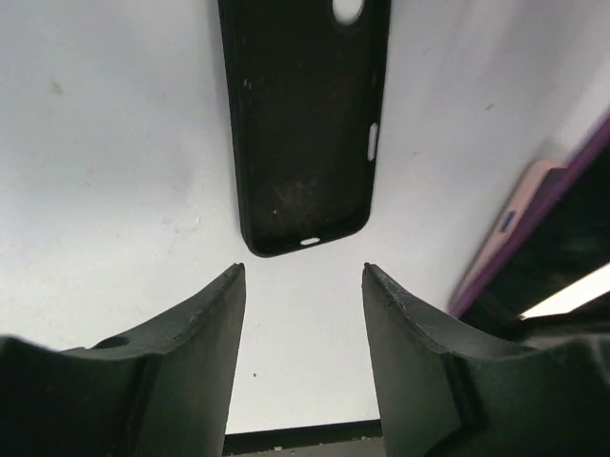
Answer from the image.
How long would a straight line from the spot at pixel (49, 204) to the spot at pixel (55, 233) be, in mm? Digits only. 13
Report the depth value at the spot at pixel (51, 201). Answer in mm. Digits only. 149
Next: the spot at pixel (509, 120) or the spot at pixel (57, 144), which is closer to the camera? spot at pixel (57, 144)
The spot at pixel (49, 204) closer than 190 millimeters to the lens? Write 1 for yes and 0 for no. 1
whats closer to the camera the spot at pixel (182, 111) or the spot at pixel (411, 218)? spot at pixel (182, 111)
